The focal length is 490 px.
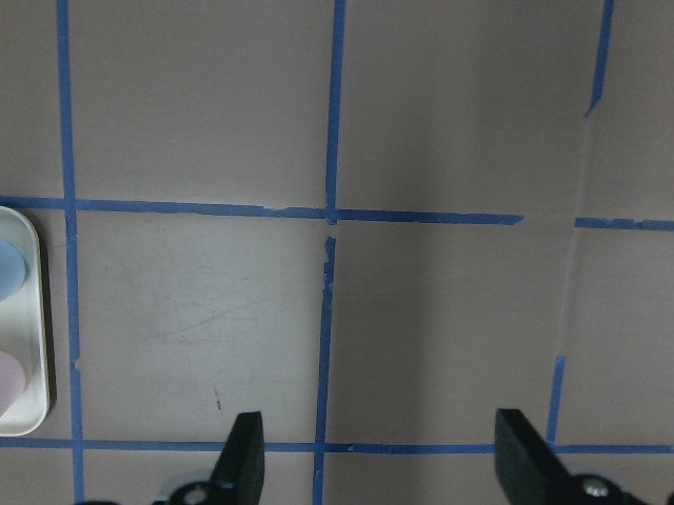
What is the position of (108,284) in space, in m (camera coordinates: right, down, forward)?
(-0.218, 0.028, 0.461)

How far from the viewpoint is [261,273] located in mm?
467

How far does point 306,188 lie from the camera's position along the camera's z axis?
0.456 m

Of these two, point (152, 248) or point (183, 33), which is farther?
point (152, 248)

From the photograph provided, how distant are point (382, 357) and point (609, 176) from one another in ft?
0.920

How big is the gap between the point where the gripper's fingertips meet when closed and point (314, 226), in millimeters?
315

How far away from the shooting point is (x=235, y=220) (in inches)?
18.00

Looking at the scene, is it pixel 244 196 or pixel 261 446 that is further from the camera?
pixel 244 196

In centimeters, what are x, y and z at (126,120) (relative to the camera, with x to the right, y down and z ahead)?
(-19.1, -12.0, 43.8)

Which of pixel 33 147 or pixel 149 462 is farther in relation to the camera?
pixel 149 462

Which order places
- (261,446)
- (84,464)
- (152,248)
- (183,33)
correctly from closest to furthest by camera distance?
1. (261,446)
2. (183,33)
3. (152,248)
4. (84,464)

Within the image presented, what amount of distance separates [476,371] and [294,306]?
0.642 feet

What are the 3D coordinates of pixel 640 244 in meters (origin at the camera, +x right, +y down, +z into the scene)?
(0.297, -0.010, 0.481)

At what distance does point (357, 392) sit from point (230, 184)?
24.0cm

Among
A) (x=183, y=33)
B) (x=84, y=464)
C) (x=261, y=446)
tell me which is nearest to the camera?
(x=261, y=446)

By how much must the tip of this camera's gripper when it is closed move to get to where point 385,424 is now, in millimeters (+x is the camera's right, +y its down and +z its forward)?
(34, 116, 338)

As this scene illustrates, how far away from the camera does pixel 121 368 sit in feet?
1.559

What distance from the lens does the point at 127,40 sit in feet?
1.400

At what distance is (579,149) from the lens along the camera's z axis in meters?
0.463

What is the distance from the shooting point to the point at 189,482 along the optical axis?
498 mm

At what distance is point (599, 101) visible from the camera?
45.7 cm

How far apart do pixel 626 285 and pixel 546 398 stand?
0.139 m

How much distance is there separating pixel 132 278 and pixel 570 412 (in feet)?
1.510

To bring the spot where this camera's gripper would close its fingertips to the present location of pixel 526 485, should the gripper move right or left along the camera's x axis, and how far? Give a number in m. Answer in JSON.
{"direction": "right", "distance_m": 0.036}

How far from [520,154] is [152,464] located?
1.556 feet

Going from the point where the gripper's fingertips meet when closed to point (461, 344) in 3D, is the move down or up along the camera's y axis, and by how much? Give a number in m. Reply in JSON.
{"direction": "down", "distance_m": 0.033}

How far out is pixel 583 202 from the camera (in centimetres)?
47.2
